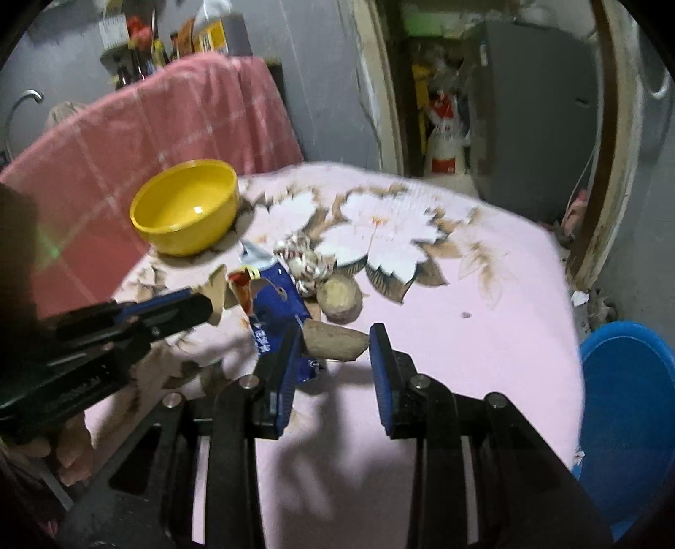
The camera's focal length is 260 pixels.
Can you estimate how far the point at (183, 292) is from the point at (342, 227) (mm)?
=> 148 millimeters
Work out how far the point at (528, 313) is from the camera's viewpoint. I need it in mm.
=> 145 millimeters
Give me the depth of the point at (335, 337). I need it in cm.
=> 11.6 centimeters
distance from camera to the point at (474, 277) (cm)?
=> 17.4 centimeters
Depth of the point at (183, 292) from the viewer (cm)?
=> 13.7 centimeters
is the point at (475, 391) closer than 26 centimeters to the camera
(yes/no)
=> Yes
